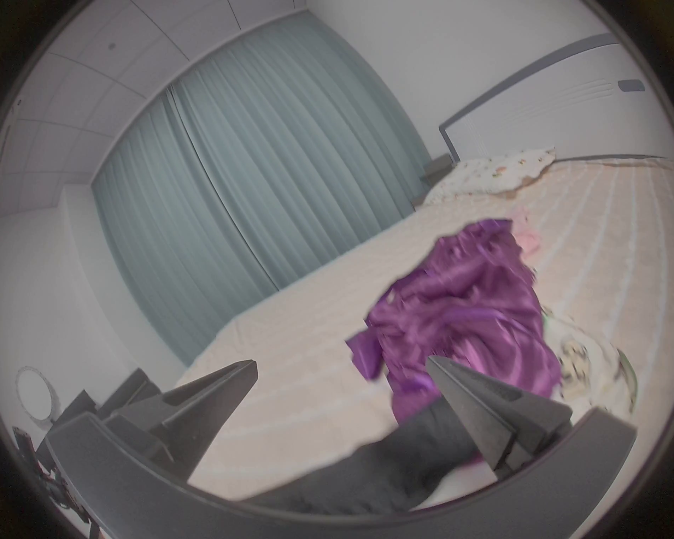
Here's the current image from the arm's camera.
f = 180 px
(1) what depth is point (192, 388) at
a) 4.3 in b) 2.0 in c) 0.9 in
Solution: b
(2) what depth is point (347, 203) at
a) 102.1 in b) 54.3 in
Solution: b
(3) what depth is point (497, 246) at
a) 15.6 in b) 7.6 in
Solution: b
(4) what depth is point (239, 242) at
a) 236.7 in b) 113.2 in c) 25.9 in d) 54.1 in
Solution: d
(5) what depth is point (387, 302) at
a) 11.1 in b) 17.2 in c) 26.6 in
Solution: a
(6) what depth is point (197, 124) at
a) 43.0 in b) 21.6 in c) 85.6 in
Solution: a
